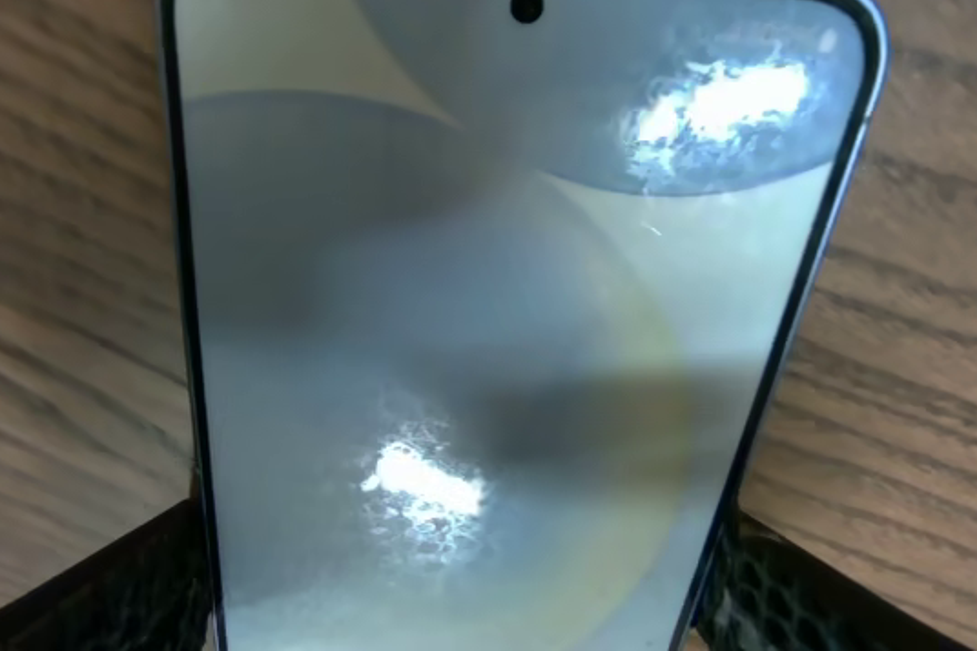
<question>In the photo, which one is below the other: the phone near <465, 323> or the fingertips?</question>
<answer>the fingertips</answer>
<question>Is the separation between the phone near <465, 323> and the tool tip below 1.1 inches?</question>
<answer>no</answer>
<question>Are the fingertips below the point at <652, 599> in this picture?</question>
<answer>no</answer>
